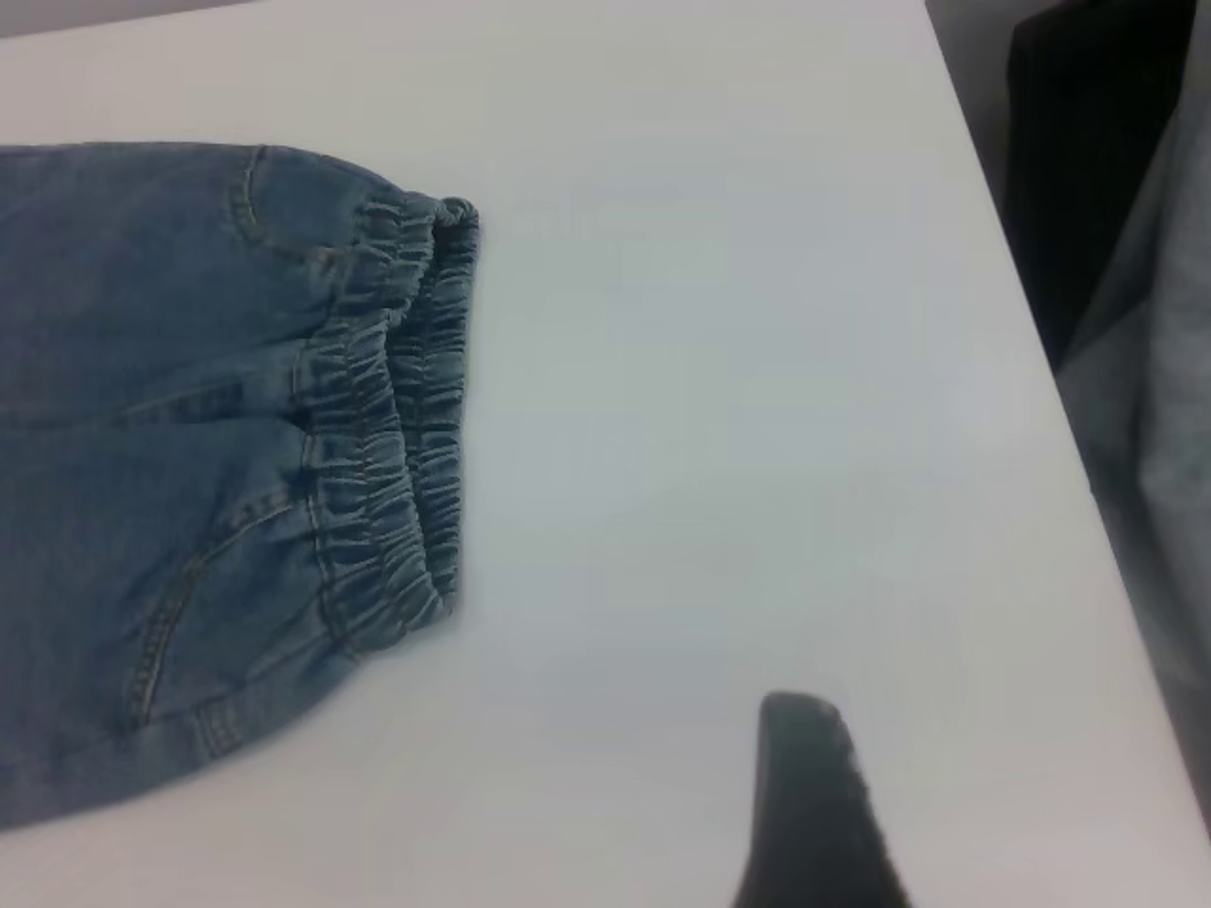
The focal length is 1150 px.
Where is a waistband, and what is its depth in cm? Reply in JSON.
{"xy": [390, 436], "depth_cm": 49.6}
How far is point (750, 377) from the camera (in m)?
0.506
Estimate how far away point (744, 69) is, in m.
0.611
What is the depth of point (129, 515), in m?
0.491
